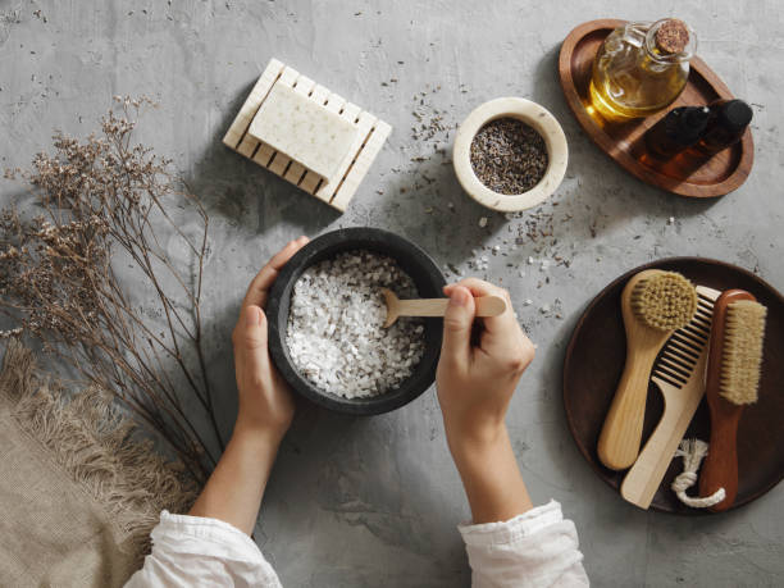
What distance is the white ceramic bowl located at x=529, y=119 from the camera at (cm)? About 61.5 centimeters.
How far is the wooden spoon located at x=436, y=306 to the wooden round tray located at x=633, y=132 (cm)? About 27.3 centimeters.
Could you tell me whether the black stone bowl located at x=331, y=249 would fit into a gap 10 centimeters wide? No.
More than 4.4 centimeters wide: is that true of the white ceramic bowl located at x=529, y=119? Yes.
